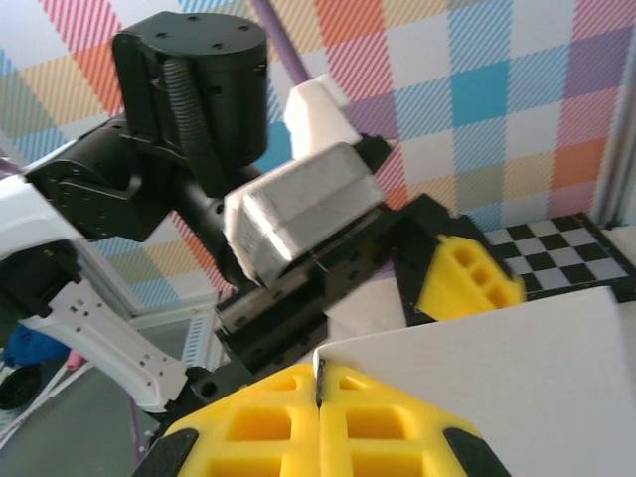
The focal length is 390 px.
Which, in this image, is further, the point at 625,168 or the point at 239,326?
the point at 625,168

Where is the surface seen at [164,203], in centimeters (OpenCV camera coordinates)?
(-9.2, -2.3, 24.1)

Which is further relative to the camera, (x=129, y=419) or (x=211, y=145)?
(x=129, y=419)

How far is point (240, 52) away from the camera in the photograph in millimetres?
165

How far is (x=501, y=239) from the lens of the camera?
0.708m

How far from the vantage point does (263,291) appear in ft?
0.559

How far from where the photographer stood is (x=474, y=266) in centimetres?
18.2

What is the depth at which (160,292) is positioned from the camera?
846 millimetres

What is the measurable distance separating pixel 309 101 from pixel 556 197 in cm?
75.3

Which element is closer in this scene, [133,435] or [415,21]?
[415,21]

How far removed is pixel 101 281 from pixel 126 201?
0.683 m

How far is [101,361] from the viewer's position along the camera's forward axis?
44.4cm

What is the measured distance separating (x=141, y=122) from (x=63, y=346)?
790mm

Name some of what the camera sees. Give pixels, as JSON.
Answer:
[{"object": "sheet", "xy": [497, 383]}]

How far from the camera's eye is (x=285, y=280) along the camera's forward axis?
17.3cm

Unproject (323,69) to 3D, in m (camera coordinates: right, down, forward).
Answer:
(0.015, -0.249, 0.568)

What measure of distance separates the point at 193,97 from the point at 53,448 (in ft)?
2.482

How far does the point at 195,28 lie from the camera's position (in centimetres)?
17.9
